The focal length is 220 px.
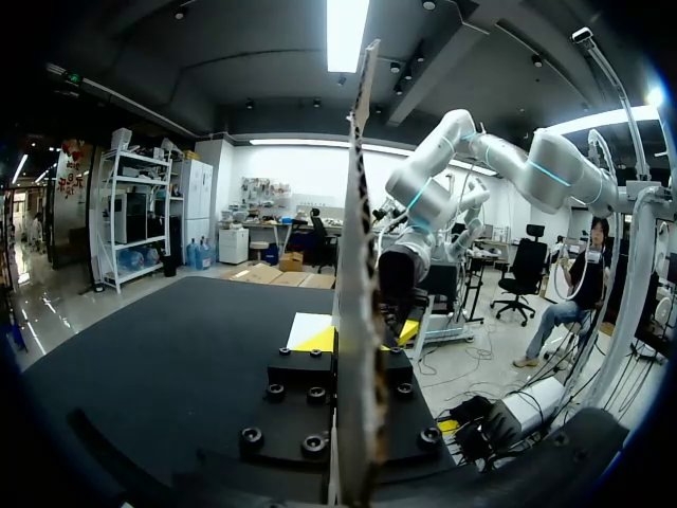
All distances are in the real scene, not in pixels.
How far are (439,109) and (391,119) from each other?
43.42 inches

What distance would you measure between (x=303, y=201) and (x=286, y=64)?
2953 mm

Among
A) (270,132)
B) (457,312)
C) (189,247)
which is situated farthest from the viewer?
(270,132)

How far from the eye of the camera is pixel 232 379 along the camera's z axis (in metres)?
0.266

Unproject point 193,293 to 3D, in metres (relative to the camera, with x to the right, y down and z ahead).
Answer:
(-0.438, 0.135, 0.551)

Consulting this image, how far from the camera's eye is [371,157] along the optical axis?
4809 millimetres

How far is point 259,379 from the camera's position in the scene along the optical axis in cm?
28.0

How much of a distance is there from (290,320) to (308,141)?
16.235 ft

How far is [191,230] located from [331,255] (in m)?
2.691

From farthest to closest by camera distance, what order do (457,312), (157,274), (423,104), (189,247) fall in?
(423,104)
(189,247)
(157,274)
(457,312)

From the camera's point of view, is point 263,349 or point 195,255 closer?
point 263,349

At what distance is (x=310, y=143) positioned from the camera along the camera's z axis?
185.32 inches

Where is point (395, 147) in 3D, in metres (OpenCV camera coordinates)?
(1.231, -2.280, 4.604)

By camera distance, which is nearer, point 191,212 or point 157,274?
point 157,274

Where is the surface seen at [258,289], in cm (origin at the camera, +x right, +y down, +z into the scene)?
(-26.0, 13.0, 66.8)

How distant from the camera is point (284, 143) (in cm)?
471.0

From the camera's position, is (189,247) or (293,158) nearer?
(189,247)

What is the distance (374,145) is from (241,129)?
3056mm

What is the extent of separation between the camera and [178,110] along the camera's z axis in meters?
2.636

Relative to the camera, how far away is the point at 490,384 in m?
1.073

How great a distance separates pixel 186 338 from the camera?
13.24 inches

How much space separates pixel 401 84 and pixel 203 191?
4195 millimetres

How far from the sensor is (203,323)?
16.05 inches
